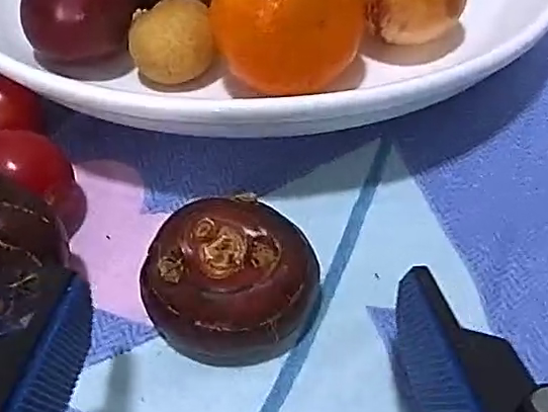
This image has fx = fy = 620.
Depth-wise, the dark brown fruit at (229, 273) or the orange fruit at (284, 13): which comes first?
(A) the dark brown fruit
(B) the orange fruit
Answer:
A
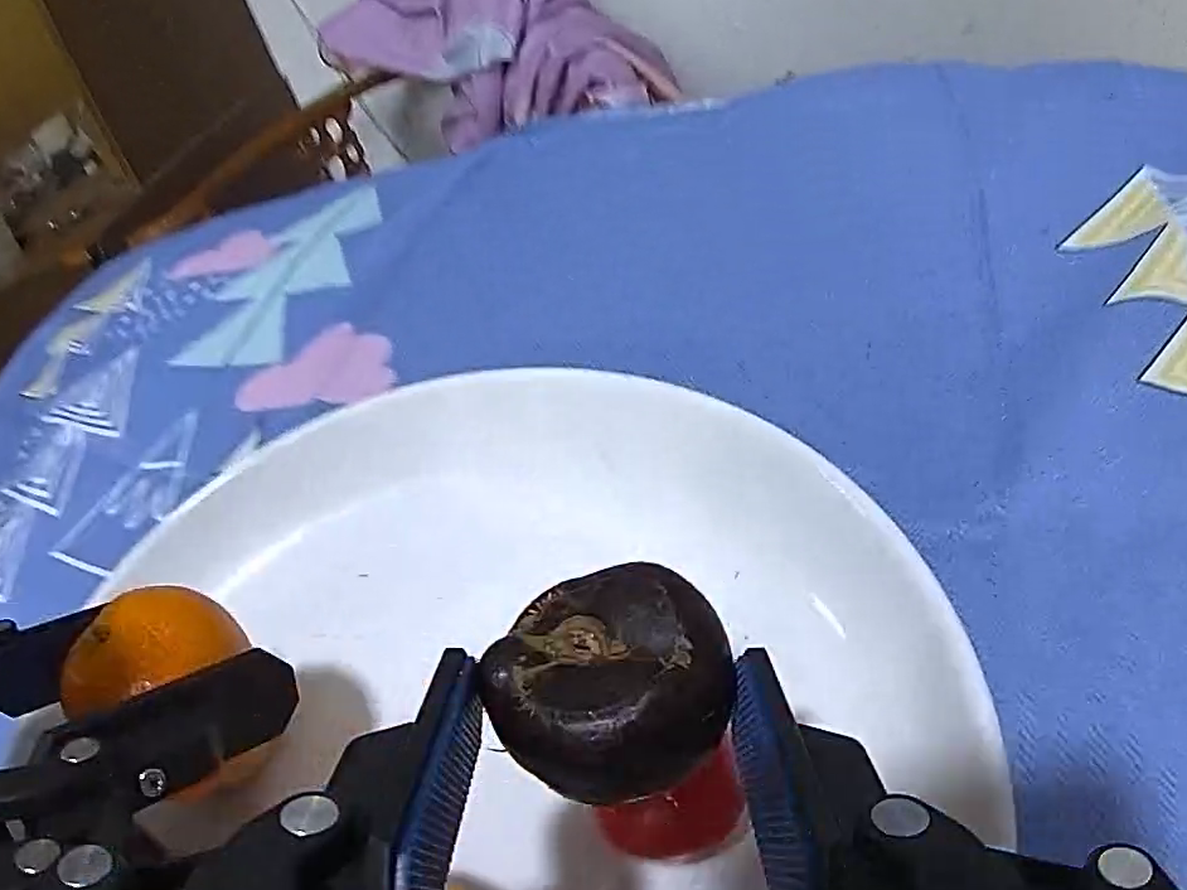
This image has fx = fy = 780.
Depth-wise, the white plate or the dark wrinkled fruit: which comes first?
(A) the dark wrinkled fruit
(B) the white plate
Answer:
A
